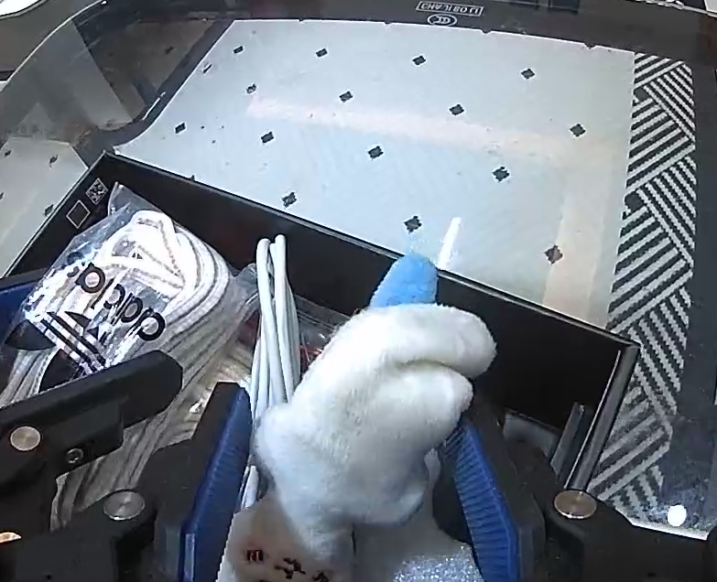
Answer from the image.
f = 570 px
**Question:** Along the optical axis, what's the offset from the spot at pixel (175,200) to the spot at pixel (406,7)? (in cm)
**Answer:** 16.4

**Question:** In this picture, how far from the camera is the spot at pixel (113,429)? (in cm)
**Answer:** 11.7

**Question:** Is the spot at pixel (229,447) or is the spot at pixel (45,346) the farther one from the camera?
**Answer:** spot at pixel (45,346)

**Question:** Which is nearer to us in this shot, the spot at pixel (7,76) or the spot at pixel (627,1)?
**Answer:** spot at pixel (627,1)

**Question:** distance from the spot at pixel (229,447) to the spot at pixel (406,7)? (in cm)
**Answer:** 31.7

